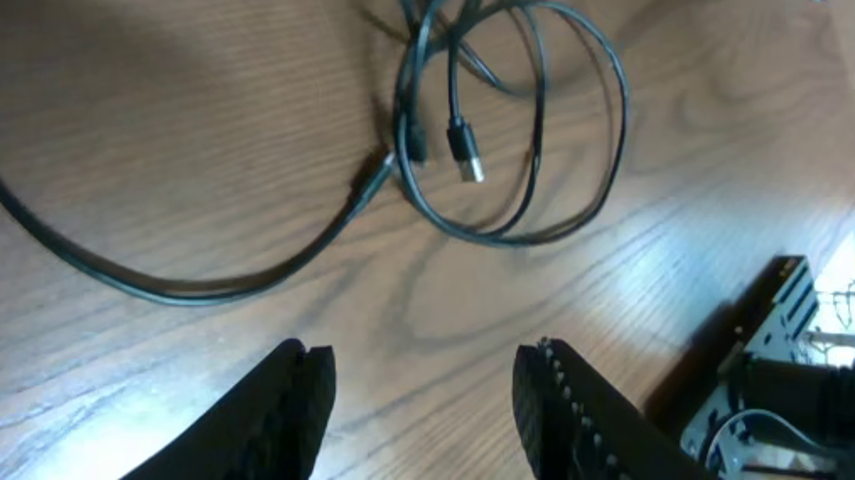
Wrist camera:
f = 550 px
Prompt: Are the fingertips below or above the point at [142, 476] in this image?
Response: above

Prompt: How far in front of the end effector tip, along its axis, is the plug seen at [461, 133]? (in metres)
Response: about 0.211 metres

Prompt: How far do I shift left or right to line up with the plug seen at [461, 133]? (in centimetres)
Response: right 2.0 centimetres

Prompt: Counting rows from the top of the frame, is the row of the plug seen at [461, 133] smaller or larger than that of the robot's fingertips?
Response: smaller

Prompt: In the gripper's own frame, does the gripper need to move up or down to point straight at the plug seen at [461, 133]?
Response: down

